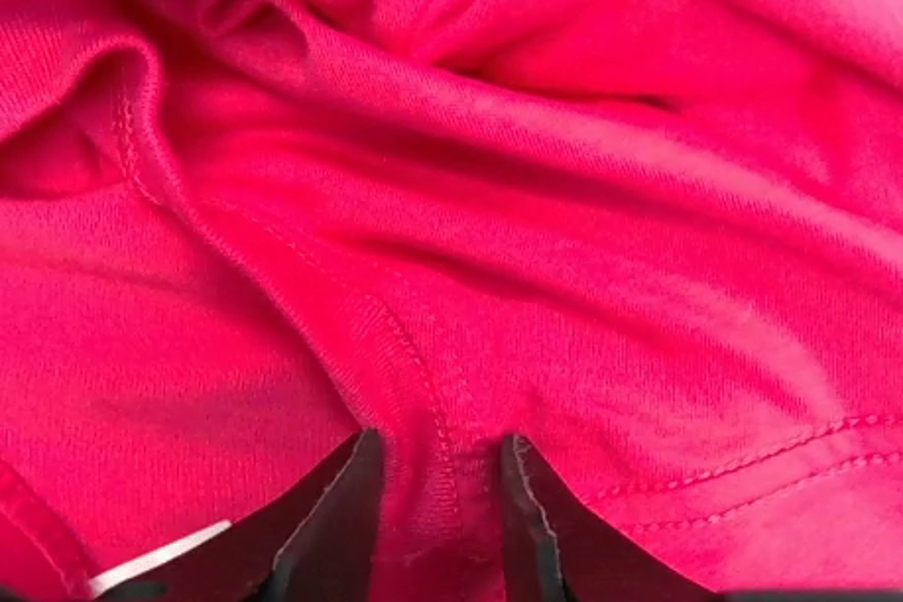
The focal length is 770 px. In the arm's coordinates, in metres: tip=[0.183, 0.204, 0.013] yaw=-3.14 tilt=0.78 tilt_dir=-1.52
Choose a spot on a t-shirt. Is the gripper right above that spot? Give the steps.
T-shirt: pixel (697, 189)
Spot straight below the gripper: (440, 455)
Offset right in the image ≈ 0.043 m
Offset up in the image ≈ 0.049 m
Image right, in the arm's axes = (cos(yaw), sin(yaw)) = (cos(-3.14), sin(-3.14)) = (-1.000, -0.002)
Image up, in the arm's axes = (-sin(yaw), cos(yaw)) = (0.002, -1.000)
Move = offset right × image right + offset up × image up = 0.043 × (-1.000, -0.002) + 0.049 × (0.002, -1.000) = (-0.043, -0.049) m
New position = tip + move = (0.183, 0.204) + (-0.043, -0.049) = (0.140, 0.155) m
Distance to move = √((-0.043)² + (-0.049)²) = 0.065 m
Lined up (within 0.02 m)? 0.065 ≥ 0.02, so no
